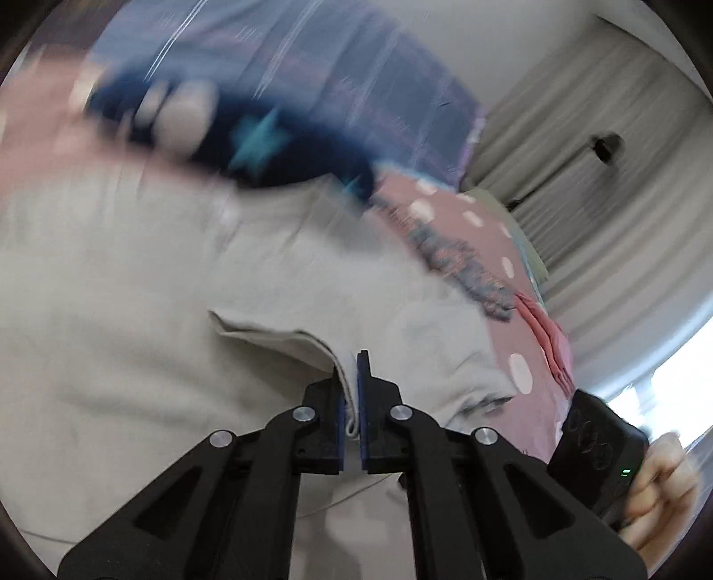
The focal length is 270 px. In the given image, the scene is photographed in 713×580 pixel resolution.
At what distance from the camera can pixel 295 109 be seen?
208mm

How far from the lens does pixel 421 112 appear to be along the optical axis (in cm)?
86.9

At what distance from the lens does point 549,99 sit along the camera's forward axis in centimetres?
92.6

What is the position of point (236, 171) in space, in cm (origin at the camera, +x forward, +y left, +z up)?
(22.0, 10.7, 10.8)

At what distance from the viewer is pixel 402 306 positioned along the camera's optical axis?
0.823 feet

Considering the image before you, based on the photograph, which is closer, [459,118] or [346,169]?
[346,169]

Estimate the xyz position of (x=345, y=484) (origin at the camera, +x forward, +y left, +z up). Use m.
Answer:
(0.130, 0.004, -0.113)

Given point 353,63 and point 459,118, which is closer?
point 353,63

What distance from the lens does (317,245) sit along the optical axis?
23.4 cm

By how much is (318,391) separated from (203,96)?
0.25 m

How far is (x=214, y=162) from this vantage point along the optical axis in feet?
0.69

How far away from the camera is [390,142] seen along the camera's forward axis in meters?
0.86

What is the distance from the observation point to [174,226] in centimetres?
15.8

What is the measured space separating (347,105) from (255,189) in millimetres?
682

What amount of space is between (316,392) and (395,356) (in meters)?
0.12

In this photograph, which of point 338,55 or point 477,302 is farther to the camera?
point 338,55

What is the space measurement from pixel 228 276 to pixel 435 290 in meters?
0.22

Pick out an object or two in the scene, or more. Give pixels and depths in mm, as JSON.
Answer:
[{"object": "pink dotted bedspread", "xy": [517, 370], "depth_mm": 352}, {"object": "pale grey garment", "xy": [156, 277], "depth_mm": 133}]
